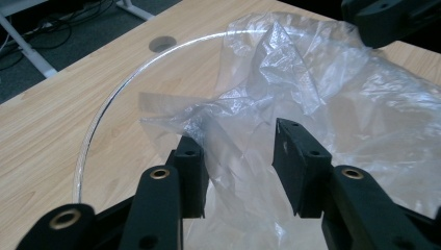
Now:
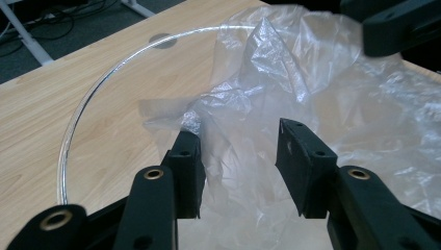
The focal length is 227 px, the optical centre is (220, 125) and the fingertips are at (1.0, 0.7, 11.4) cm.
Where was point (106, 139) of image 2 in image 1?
[115, 149]
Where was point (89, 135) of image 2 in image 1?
[99, 147]
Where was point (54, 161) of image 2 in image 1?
[65, 176]
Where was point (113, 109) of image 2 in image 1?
[119, 119]
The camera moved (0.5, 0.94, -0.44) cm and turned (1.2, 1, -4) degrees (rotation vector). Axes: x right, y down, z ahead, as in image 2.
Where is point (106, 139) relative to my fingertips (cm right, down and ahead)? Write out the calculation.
Same point in image 1: (115, 149)
Lens distortion: small
Corrected for the turn = (115, 149) rotated by (-1.2, -1, 4) degrees = (108, 146)
Parallax in y = 146 - 139 = 7 px, too small to triangulate
Depth: about 28.4 cm
Right of the camera = (x - centre x) * depth / focal length = (106 - 220) * 28.4 / 227 = -14.3 cm
Down from the camera = (y - centre y) * depth / focal length = (139 - 125) * 28.4 / 227 = 1.8 cm
Offset = (right, down, depth) - fingertips = (-14.3, 1.8, 28.4) - (1.0, 0.7, 11.4) = (-15.3, 1.1, 17.0) cm
Between the fingers? no
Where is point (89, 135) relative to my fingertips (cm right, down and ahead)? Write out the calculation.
Same point in image 1: (99, 147)
Lens distortion: small
Corrected for the turn = (99, 147) rotated by (-1.2, -1, 4) degrees = (92, 143)
Parallax in y = 143 - 135 = 8 px, too small to triangulate
Depth: about 28.6 cm
Right of the camera: about -16.7 cm
Down from the camera: about 1.3 cm
Offset = (right, down, depth) - fingertips = (-16.7, 1.3, 28.6) - (1.0, 0.7, 11.4) = (-17.7, 0.6, 17.2) cm
Between the fingers? no
